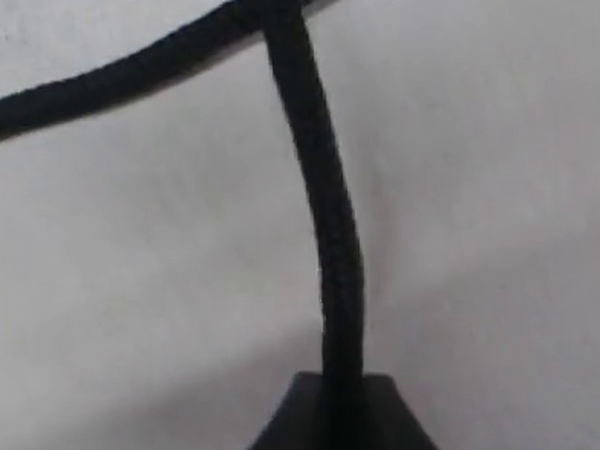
Work out how far the surface at (386, 332) is from the camera's viewpoint. In millimetres, please. Tell me briefly.
=> It's about 142 millimeters away.
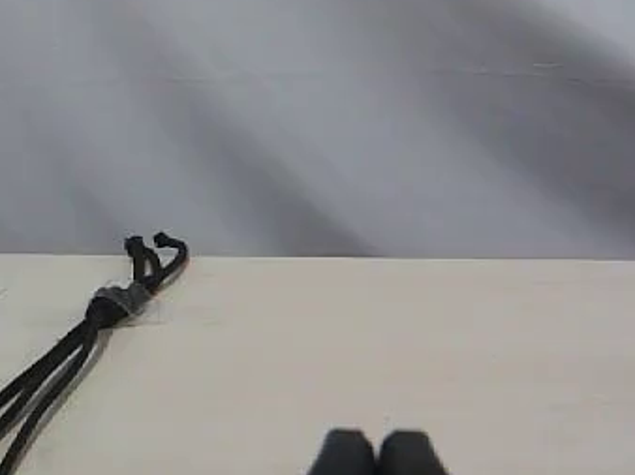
Work out how far the surface at (8, 130) is from the camera's viewpoint. In millimetres, please. Tell me briefly.
=> It's about 1118 millimeters away.
